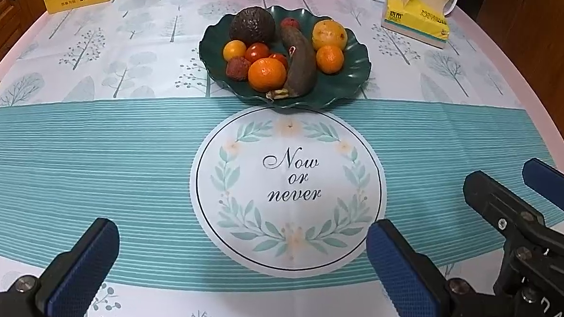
### The yellow tissue pack @ (415,4) or the avocado @ (253,24): which is wider in real life? Return JSON.
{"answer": "yellow tissue pack"}

### For the yellow tissue pack @ (415,4) to end up horizontally centred in the image, which way sideways does it need to move? Return JSON.
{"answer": "left"}

### Considering only the image's vertical axis, to reach the yellow fruit @ (327,32), which way does the dark green wavy plate @ (343,84) need to move? Return JSON.
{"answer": "up"}

### In the frame, is the yellow fruit @ (327,32) to the right or to the left of the yellow tissue pack @ (415,4)? Return JSON.
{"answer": "left"}

### In relation to the yellow tissue pack @ (415,4), is the avocado @ (253,24) right or left in the image? Return JSON.
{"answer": "left"}

### When the dark green wavy plate @ (343,84) is moved to the avocado @ (253,24), does it go right or left in the photo? Return JSON.
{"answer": "left"}

